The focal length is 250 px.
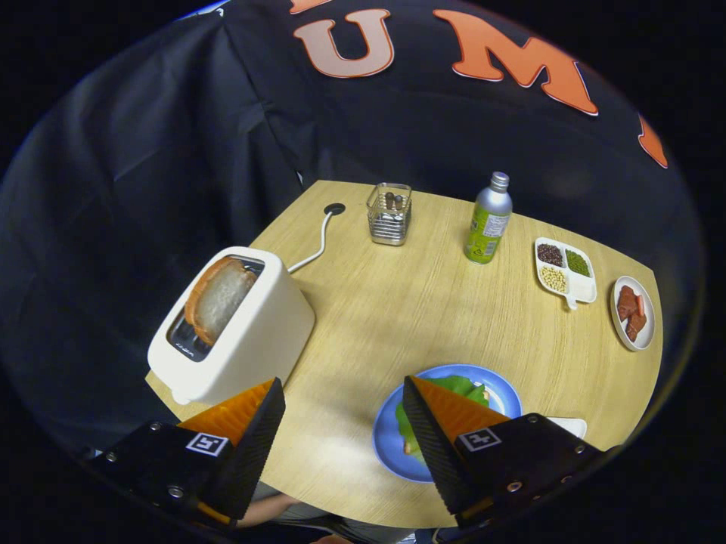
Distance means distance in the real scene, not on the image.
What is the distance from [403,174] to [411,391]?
76.3 centimetres

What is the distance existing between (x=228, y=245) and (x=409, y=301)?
83.0 cm

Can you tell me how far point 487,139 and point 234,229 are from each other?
0.981 metres

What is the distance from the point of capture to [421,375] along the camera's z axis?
0.978 feet

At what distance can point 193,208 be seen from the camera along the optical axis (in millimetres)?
713

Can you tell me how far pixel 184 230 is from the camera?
707 mm

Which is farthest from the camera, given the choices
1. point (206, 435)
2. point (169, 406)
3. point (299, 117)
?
point (299, 117)

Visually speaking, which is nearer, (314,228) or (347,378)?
(347,378)

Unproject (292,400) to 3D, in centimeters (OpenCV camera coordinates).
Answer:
(-10.3, 22.3, 31.6)

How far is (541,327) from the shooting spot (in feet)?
1.108

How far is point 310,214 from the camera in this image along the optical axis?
63.0 centimetres

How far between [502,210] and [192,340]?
46.6 centimetres

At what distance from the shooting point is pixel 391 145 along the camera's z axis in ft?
2.192

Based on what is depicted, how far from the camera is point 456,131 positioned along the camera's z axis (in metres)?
0.513

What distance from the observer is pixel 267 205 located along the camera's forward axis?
96.8 cm

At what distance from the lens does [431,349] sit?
1.159 feet

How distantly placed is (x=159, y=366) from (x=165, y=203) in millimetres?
714

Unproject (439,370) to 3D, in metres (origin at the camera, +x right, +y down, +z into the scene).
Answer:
(0.104, 0.149, 0.296)

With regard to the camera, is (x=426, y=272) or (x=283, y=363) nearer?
(x=283, y=363)

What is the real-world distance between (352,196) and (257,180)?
0.473m

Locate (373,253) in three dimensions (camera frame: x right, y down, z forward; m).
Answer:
(0.023, -0.043, 0.503)

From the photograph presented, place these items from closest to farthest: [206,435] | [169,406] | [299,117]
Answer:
[206,435] < [169,406] < [299,117]

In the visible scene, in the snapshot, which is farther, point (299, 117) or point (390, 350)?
point (299, 117)
